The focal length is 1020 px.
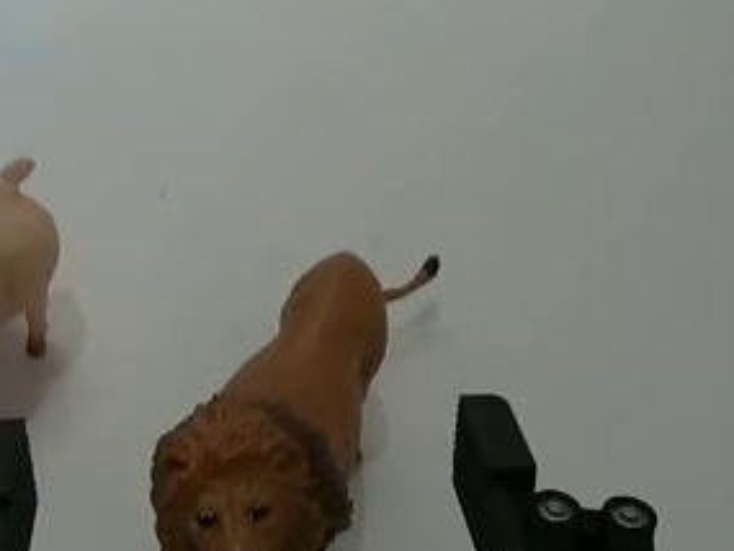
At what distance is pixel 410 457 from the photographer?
24.3cm

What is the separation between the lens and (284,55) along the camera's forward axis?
320 mm

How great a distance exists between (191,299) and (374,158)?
0.075m

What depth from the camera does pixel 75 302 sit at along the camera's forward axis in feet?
0.812

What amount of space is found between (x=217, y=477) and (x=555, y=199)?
16.5 centimetres

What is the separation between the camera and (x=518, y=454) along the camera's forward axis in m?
0.165

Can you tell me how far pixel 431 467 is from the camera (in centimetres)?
24.2

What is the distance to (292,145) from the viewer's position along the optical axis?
29.6 cm

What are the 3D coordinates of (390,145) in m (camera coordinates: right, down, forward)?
(0.006, -0.039, 0.304)

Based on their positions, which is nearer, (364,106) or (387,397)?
(387,397)

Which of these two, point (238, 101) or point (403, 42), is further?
point (403, 42)

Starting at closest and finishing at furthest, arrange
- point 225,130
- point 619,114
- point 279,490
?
point 279,490 → point 225,130 → point 619,114

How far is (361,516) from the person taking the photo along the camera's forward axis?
0.758ft

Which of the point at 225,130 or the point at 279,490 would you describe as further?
the point at 225,130

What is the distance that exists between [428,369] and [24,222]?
0.351ft

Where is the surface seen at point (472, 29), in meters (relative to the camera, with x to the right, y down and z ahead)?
(0.035, -0.083, 0.345)

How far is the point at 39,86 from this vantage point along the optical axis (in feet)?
0.954

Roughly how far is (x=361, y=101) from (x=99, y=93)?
0.080 meters

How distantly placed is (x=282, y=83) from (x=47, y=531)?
0.156m

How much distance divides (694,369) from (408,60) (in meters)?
0.127

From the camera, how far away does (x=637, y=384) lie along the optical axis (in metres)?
0.268

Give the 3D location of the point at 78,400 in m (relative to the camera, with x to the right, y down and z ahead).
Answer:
(-0.067, 0.029, 0.232)

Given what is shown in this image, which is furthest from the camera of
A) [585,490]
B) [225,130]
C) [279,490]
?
[225,130]
